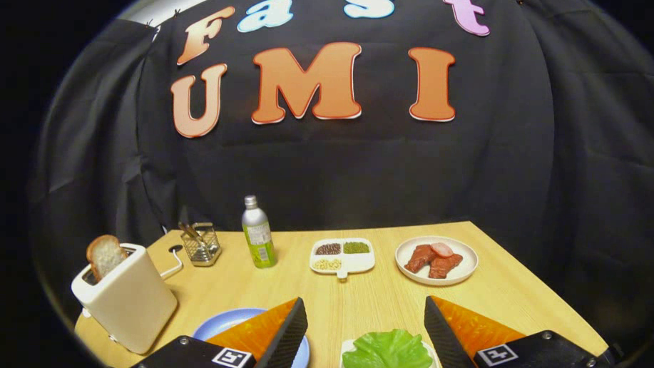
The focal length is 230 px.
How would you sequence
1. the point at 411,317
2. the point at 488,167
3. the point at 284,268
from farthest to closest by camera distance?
1. the point at 488,167
2. the point at 284,268
3. the point at 411,317

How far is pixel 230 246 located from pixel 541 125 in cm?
119.0

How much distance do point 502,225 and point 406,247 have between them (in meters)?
0.490

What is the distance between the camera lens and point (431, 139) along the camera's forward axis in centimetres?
69.3

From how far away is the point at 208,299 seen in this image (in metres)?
0.401

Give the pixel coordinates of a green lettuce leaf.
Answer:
(389,364)

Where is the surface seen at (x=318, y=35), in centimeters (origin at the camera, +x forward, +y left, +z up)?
(63.7, 5.6, 57.8)

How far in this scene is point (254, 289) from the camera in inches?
17.50

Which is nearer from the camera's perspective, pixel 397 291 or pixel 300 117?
pixel 397 291

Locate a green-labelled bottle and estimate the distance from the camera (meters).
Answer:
(257, 233), 0.511 meters

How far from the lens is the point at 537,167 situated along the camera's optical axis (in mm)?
605

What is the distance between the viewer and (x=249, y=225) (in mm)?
504

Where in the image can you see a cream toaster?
[128,299]

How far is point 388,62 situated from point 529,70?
22.30 inches

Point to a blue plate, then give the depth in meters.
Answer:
(222,324), 0.307 meters

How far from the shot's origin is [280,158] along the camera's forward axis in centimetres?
78.2

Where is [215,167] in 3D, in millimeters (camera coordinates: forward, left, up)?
(836, 434, 83)

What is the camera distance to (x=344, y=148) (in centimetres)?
74.1

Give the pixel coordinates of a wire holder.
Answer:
(200, 244)

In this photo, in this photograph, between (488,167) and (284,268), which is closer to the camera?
(284,268)

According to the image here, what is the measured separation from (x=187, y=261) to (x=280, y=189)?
42.1cm

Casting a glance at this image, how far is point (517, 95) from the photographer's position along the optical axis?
57.3cm
